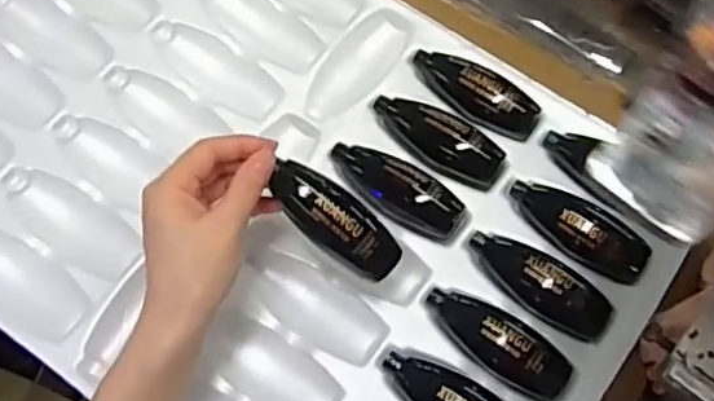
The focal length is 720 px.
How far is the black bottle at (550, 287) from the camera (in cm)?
47.4
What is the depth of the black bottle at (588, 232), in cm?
48.4
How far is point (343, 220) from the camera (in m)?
0.428
